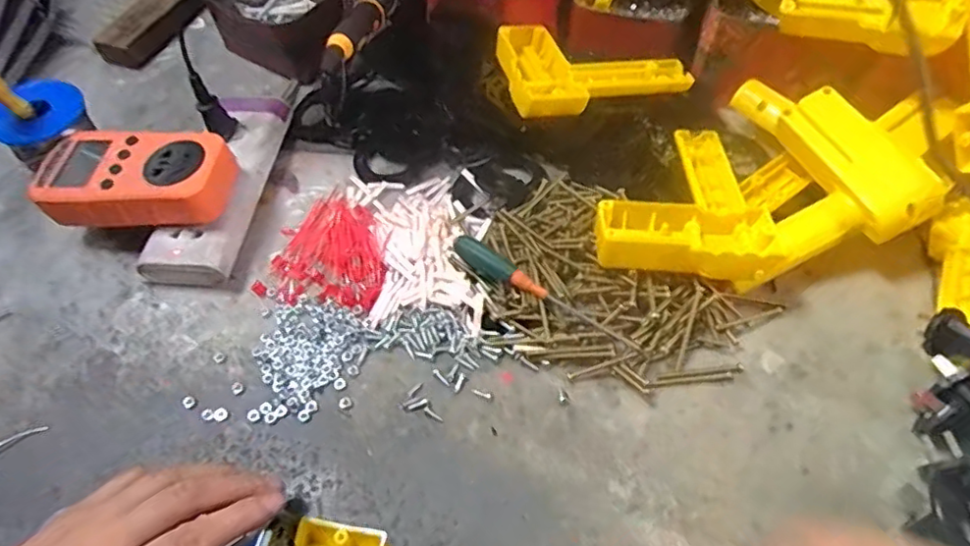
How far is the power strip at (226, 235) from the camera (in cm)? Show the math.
Opposite edges: (250, 98), (177, 285)
Actual size across the line of sight ≈ 15.3 cm
Apparent size = √((250 - 177)² + (285 - 98)²) = 201 px
Focal length ≈ 610 px
Depth = focal length × actual size / apparent size = 610 × 15.3 / 201 = 46.4 cm
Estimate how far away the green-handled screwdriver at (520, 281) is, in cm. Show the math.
Opposite edges: (458, 236), (638, 352)
Actual size across the line of sight ≈ 14.5 cm
Apparent size = √((638 - 458)² + (352 - 236)²) = 214 px
Depth = focal length × actual size / apparent size = 610 × 14.5 / 214 = 41.3 cm
